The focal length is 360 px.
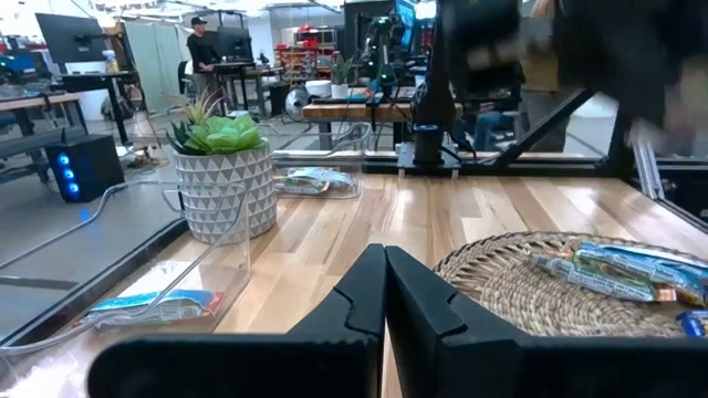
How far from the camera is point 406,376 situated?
3.11 inches

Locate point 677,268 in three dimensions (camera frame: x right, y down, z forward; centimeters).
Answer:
(32.4, 6.7, 35.8)

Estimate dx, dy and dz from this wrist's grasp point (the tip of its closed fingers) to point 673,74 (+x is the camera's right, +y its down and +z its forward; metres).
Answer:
(0.123, -0.073, 0.040)

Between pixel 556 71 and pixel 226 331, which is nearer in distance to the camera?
pixel 556 71

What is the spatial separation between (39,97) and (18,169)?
761 mm

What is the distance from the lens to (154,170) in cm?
393.7

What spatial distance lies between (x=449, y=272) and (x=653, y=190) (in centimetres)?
45.5

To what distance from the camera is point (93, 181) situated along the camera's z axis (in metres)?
3.252

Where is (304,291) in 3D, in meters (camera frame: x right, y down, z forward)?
(-0.057, 0.098, 0.396)

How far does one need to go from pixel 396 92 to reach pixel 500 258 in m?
1.806

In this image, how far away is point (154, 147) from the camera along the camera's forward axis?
4.652 m

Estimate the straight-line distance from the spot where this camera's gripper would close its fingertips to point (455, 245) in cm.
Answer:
38.7

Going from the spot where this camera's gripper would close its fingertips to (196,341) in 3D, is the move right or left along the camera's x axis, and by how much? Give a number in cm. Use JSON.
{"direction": "left", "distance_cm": 2.6}

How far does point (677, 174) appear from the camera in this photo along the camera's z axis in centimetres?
67.7

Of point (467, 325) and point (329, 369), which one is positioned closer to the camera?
point (329, 369)

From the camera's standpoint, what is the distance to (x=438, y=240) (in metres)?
0.493

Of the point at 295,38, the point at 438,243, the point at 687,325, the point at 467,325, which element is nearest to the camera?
the point at 467,325

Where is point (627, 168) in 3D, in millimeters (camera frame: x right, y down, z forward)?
(519, -64, 677)

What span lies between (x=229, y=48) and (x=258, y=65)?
1.403 ft

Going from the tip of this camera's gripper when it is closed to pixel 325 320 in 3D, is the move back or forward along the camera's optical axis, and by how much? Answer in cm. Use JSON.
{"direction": "back", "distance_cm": 4.7}

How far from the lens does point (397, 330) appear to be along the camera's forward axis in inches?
3.34

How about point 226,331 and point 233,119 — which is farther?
point 233,119

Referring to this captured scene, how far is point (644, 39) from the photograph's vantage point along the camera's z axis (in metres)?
0.156

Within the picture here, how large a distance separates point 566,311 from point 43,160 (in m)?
4.469

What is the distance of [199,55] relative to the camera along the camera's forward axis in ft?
15.596

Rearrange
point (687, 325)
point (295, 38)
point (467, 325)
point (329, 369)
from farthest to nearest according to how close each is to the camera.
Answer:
point (295, 38)
point (687, 325)
point (467, 325)
point (329, 369)

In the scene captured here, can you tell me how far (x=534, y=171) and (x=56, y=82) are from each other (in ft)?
14.791
